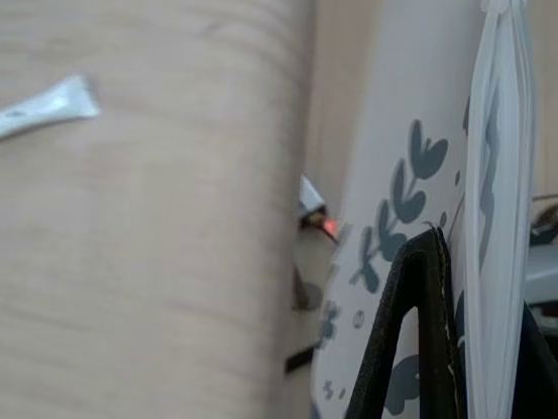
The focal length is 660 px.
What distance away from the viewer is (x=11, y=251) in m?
0.316

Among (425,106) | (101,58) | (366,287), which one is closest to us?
(425,106)

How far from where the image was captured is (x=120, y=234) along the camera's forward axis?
12.30 inches

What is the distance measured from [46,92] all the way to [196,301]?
0.132 meters

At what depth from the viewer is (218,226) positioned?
309mm

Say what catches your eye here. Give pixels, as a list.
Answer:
- zip strip (500,153)

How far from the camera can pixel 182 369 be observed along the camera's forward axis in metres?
0.285

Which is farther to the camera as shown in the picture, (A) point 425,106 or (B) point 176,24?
(B) point 176,24

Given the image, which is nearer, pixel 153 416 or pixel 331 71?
pixel 153 416

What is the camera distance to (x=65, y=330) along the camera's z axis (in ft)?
0.977

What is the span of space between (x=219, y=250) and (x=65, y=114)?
10.1 cm

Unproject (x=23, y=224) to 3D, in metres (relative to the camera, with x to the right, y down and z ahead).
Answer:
(-0.113, 0.008, 0.320)

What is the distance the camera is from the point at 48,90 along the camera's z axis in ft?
1.140

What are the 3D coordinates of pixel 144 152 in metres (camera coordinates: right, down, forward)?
(-0.061, -0.025, 0.327)

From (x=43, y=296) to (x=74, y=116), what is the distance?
8.8 centimetres

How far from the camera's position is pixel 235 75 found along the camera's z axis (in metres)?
0.340

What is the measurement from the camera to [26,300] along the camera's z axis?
30.6cm

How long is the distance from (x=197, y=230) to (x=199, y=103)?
66 mm
